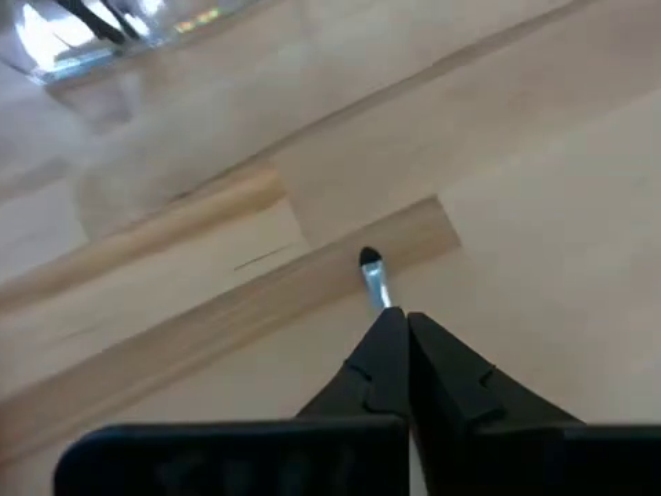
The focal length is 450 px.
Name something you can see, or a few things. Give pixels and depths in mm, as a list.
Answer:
- slim brush (373,277): 163 mm

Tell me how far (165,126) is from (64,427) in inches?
4.86

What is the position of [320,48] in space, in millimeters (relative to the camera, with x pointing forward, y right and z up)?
(187, -4, 83)

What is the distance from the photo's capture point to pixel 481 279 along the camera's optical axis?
0.513 feet

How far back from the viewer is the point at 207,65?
195 mm

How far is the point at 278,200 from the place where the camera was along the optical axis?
0.177m

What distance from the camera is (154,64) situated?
20.0cm

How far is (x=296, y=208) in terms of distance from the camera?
17.5cm

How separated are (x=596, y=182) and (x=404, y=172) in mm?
71

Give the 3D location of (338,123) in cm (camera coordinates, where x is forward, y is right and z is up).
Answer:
(17.9, 0.3, 5.0)

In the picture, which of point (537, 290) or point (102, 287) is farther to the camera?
point (102, 287)

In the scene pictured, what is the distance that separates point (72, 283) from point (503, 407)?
7.03 inches

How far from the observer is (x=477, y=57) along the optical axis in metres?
0.174

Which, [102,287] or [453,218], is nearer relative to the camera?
[453,218]

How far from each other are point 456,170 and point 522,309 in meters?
0.057

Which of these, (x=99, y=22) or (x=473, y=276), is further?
(x=99, y=22)

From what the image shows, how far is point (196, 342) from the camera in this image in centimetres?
17.1

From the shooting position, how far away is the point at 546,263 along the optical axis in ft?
0.502
